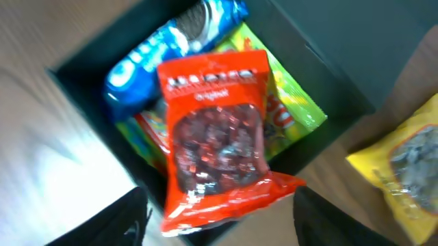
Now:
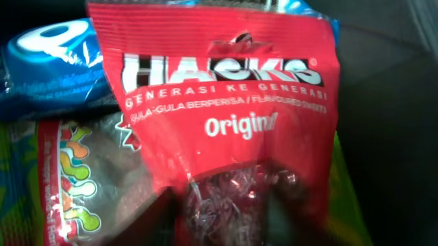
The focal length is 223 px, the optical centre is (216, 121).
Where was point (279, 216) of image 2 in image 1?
on the gripper
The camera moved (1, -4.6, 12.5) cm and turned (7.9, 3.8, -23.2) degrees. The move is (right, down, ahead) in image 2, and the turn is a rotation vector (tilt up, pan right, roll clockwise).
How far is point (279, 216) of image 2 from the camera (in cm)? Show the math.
In image 1: it moves with the camera, so can't triangulate
Depth ≈ 7.0 cm
